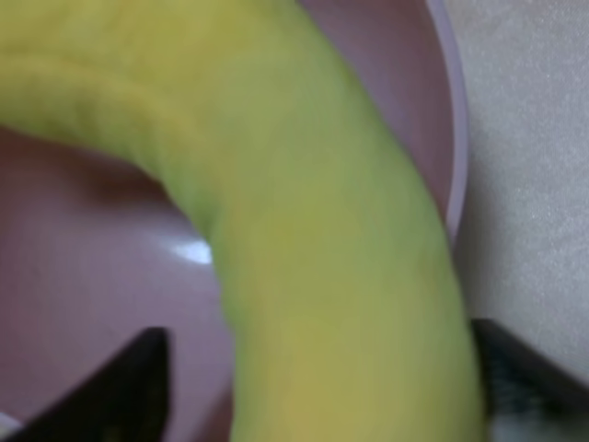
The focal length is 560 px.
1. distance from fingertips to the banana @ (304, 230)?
0.035 m
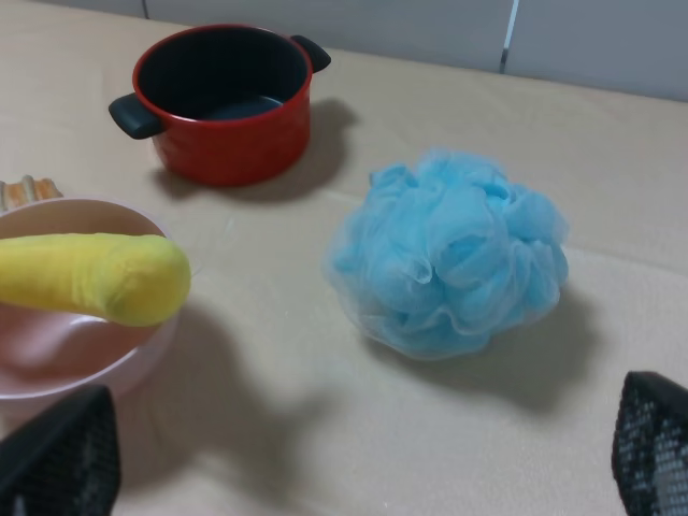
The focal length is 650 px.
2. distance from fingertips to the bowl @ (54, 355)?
0.371 m
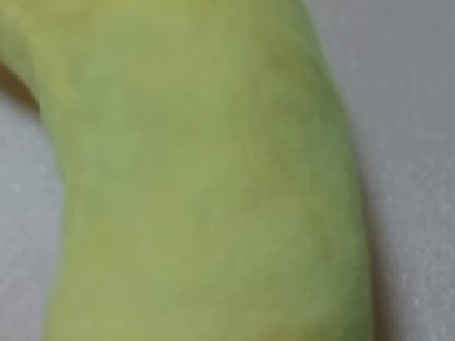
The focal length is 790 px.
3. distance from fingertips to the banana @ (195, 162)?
0.033 m
